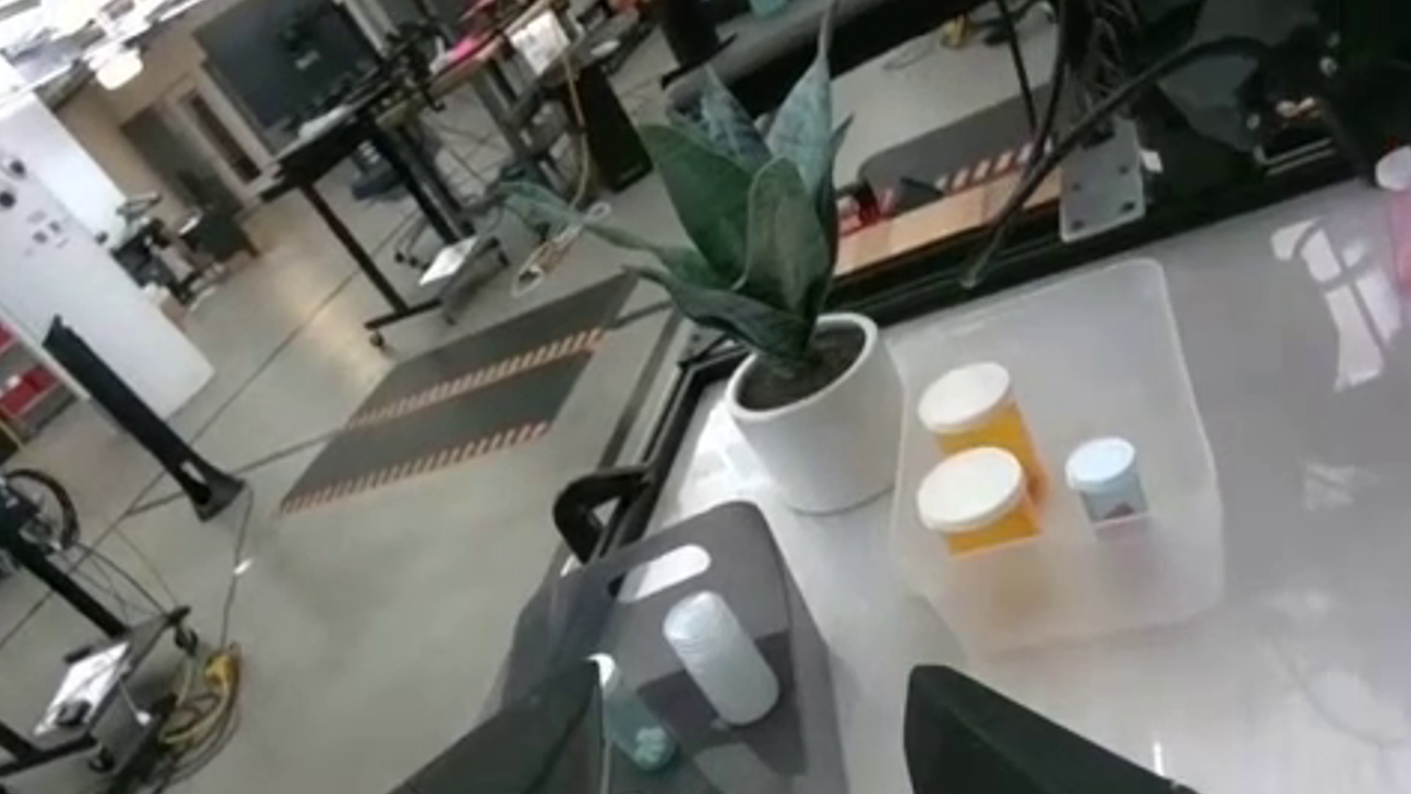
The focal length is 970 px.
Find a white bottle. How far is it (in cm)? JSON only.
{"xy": [717, 655], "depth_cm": 44.4}
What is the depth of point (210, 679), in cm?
302.6
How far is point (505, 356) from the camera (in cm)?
378.1
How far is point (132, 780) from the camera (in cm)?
284.0
